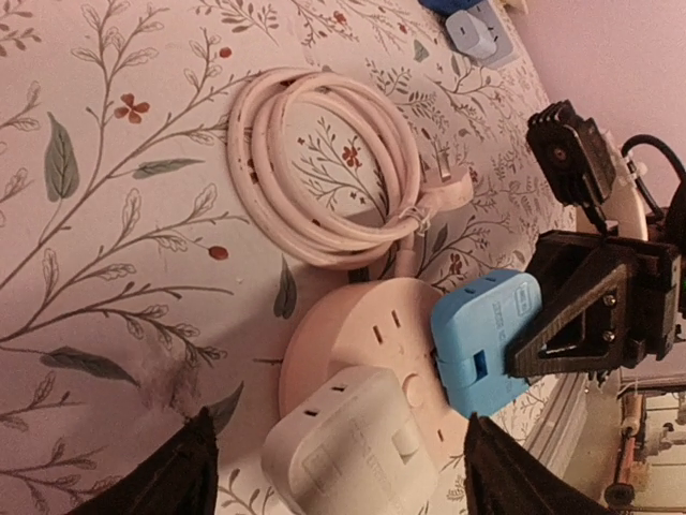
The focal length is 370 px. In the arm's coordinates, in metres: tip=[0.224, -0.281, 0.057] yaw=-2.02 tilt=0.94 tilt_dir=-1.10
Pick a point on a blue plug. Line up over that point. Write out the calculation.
Blue plug: at (488, 338)
Spot straight below the gripper: (329, 434)
Error right in the picture ≈ 0.080 m
Error up in the picture ≈ 0.027 m
Picture right, in the arm's axes = (cos(yaw), sin(yaw)) = (cos(-2.02), sin(-2.02)) = (-0.434, -0.901)
Picture up, in the arm's axes = (-sin(yaw), cos(yaw)) = (0.901, -0.434)
Move = error right × picture right + error up × picture up = 0.080 × (-0.434, -0.901) + 0.027 × (0.901, -0.434) = (-0.010, -0.084) m
Goal = tip + move = (0.224, -0.281) + (-0.010, -0.084) = (0.214, -0.365) m
Length of the move = √((-0.010)² + (-0.084)²) = 0.085 m
Lined up before moving (within 0.02 m)? 0.085 ≥ 0.02, so no
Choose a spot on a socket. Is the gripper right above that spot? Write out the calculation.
Socket: at (343, 333)
Spot straight below the gripper: (329, 434)
Error right in the picture ≈ 0.019 m
Error up in the picture ≈ 0.031 m
Picture right, in the arm's axes = (cos(yaw), sin(yaw)) = (cos(-2.02), sin(-2.02)) = (-0.434, -0.901)
Picture up, in the arm's axes = (-sin(yaw), cos(yaw)) = (0.901, -0.434)
Move = error right × picture right + error up × picture up = 0.019 × (-0.434, -0.901) + 0.031 × (0.901, -0.434) = (0.020, -0.031) m
Goal = tip + move = (0.224, -0.281) + (0.020, -0.031) = (0.244, -0.312) m
Length of the move = √(0.020² + (-0.031)²) = 0.037 m
Lined up (within 0.02 m)? 0.037 ≥ 0.02, so no
